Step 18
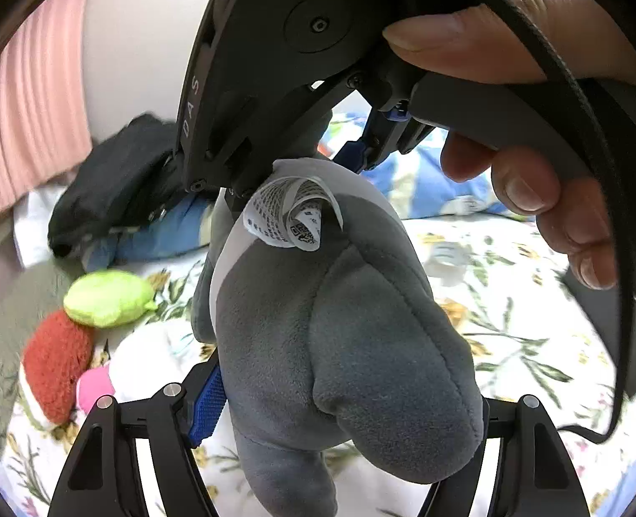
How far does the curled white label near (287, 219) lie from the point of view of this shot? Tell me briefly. Maybe 80 mm.
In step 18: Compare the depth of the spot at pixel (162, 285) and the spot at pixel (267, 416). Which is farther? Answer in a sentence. I'd go with the spot at pixel (162, 285).
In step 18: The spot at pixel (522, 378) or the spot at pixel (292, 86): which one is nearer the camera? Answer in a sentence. The spot at pixel (292, 86) is nearer.
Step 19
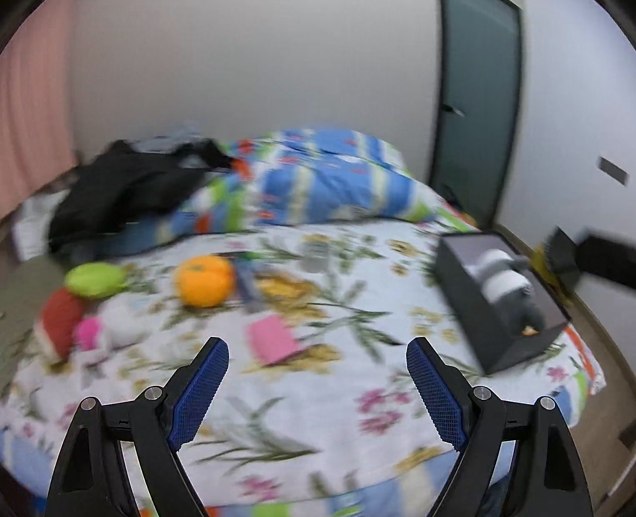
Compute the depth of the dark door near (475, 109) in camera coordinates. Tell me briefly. Maybe 1296 mm.
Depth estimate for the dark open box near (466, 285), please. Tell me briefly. Close to 452 mm.
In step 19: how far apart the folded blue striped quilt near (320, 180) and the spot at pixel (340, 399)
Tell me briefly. About 606 mm apart.
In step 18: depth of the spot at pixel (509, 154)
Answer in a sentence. I'd say 43 mm.
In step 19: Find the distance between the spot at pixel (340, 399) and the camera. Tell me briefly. Approximately 363 mm.
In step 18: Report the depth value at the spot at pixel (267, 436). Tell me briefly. Maybe 85 mm.
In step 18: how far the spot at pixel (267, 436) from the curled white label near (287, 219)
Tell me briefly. Roughly 85 mm in a straight line.
